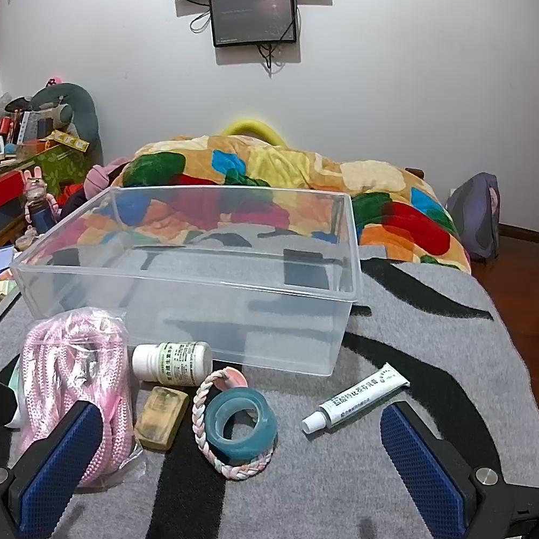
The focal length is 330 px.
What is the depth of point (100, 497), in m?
0.16
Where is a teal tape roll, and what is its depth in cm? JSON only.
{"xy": [232, 401], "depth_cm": 18.7}
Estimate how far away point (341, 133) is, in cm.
147.3
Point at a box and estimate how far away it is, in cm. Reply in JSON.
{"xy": [253, 272], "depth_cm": 31.6}
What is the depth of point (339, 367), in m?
0.22
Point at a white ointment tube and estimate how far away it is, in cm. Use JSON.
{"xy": [385, 381], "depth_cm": 19.7}
